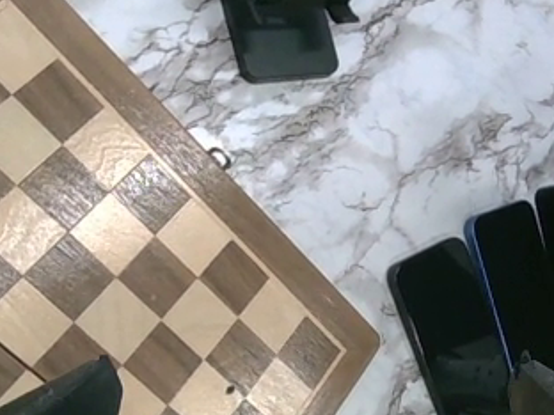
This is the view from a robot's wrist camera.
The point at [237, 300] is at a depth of 37.6 cm.
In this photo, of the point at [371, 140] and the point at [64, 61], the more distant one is the point at [371, 140].
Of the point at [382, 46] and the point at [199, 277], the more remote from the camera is the point at [382, 46].
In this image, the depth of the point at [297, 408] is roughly 37.8 cm.
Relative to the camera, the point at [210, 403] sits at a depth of 35.5 cm.
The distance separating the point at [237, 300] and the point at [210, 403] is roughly 5.6 cm.
